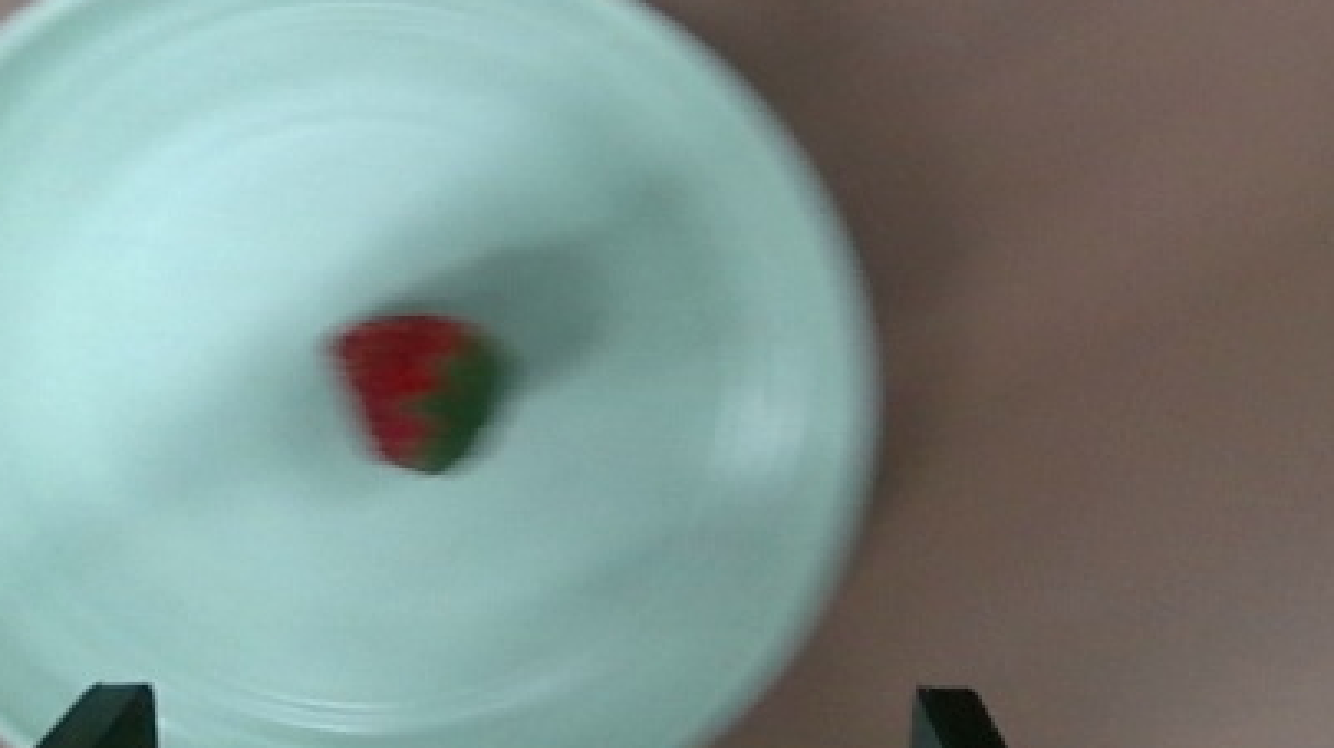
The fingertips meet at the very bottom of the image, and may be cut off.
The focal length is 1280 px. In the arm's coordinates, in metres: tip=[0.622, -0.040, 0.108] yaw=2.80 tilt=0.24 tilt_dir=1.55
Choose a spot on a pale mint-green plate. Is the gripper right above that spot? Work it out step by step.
Pale mint-green plate: at (248, 143)
Going straight down, the gripper lands at: (528, 369)
Gap right in the picture ≈ -0.053 m
Gap up in the picture ≈ 0.050 m
Picture right, in the arm's axes = (cos(yaw), sin(yaw)) = (cos(2.80), sin(2.80)) = (-0.942, 0.335)
Picture up, in the arm's axes = (-sin(yaw), cos(yaw)) = (-0.335, -0.942)
Move = gap right · picture right + gap up · picture up = -0.053 · (-0.942, 0.335) + 0.050 · (-0.335, -0.942) = (0.033, -0.065) m
New position = tip + move = (0.622, -0.040) + (0.033, -0.065) = (0.655, -0.105) m
Length of the move = √(0.033² + (-0.065)²) = 0.073 m
Lined up (within 0.02 m)? 0.073 ≥ 0.02, so no
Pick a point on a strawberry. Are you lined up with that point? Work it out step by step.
Strawberry: at (423, 374)
Going straight down, the gripper lands at: (528, 369)
Gap right in the picture ≈ -0.020 m
Gap up in the picture ≈ 0.008 m
Picture right, in the arm's axes = (cos(yaw), sin(yaw)) = (cos(2.80), sin(2.80)) = (-0.942, 0.335)
Picture up, in the arm's axes = (-sin(yaw), cos(yaw)) = (-0.335, -0.942)
Move = gap right · picture right + gap up · picture up = -0.020 · (-0.942, 0.335) + 0.008 · (-0.335, -0.942) = (0.016, -0.014) m
New position = tip + move = (0.622, -0.040) + (0.016, -0.014) = (0.638, -0.054) m
Length of the move = √(0.016² + (-0.014)²) = 0.021 m
Lined up (within 0.02 m)? 0.021 ≥ 0.02, so no
